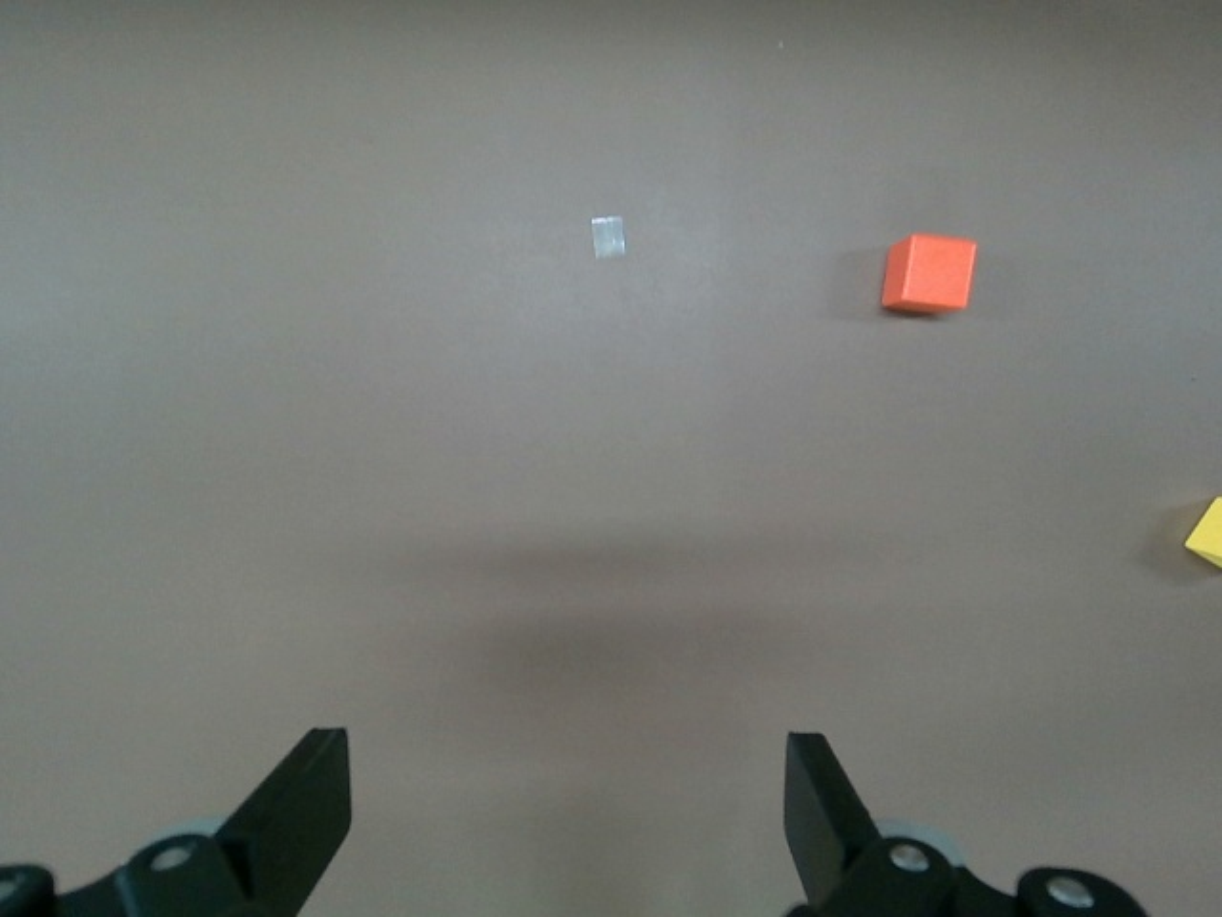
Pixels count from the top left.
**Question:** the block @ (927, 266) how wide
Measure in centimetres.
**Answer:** 5.9 centimeters

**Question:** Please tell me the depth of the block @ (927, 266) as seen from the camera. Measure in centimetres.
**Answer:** 53.5 centimeters

